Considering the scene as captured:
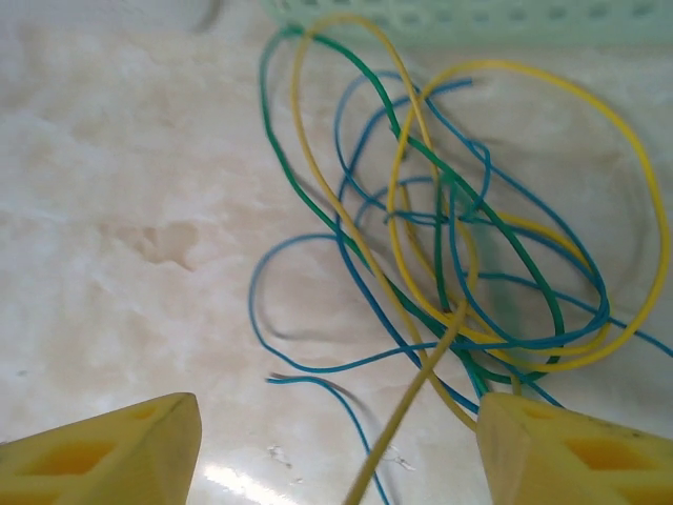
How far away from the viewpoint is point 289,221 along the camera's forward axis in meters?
0.212

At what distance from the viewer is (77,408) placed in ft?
0.761

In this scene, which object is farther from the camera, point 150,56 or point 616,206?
point 150,56

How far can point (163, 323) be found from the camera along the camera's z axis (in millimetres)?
225

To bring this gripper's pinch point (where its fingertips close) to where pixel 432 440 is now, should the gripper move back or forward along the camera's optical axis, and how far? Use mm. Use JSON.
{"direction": "forward", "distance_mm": 78}

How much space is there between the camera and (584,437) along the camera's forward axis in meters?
0.071

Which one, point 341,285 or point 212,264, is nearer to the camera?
point 341,285

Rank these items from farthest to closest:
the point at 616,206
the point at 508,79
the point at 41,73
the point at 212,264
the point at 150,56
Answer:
the point at 41,73 → the point at 150,56 → the point at 212,264 → the point at 508,79 → the point at 616,206

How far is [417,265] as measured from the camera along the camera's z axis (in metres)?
0.187

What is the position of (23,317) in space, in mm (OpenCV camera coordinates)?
(-198, 38, 259)

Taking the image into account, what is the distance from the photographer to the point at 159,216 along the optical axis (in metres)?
0.240

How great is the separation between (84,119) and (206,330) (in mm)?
178

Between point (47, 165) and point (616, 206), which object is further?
point (47, 165)

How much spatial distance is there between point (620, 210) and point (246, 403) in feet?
0.609

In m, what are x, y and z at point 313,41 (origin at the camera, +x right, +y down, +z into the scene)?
(-0.013, -0.119, 0.228)

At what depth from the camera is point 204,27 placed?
10.13 inches

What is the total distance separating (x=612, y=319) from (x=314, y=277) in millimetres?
126

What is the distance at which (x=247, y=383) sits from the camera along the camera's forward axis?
0.202 m

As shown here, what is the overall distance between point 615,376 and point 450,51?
0.532 ft

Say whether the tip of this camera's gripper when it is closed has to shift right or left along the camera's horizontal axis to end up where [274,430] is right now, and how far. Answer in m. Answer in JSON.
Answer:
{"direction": "left", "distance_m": 0.030}

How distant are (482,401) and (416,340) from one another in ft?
0.285

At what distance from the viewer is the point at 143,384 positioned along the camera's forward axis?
8.71 inches

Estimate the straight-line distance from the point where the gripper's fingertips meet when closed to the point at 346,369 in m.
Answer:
0.097

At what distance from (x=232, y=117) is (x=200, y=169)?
0.036 m

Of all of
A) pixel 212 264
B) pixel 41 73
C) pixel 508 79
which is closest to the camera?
pixel 508 79

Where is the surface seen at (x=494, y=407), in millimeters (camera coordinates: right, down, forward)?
(33, 31, 85)

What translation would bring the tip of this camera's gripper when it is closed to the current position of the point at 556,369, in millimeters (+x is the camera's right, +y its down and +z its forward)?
(81, 7, 60)
